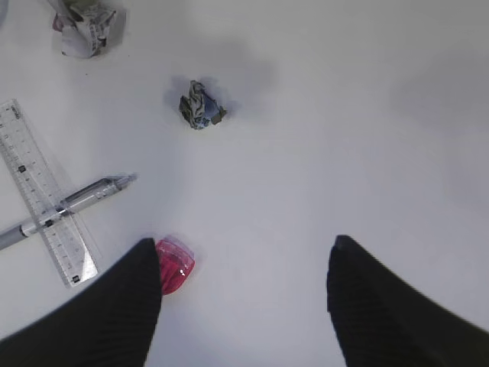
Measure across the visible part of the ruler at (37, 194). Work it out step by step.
Physical size ≈ 3.0 cm
Edges: (24, 201), (58, 185)
Apparent size = √((58 - 24)² + (201 - 185)²) = 38 px
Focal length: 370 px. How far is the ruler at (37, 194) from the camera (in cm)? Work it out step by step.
Depth = focal length × physical size / apparent size = 370 × 3.0 / 38 = 29.2 cm
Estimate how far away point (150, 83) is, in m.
0.320
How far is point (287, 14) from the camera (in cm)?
32.8
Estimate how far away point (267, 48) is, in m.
0.327
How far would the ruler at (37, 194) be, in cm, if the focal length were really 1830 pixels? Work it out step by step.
Depth = focal length × physical size / apparent size = 1830 × 3.0 / 38 = 144.5 cm
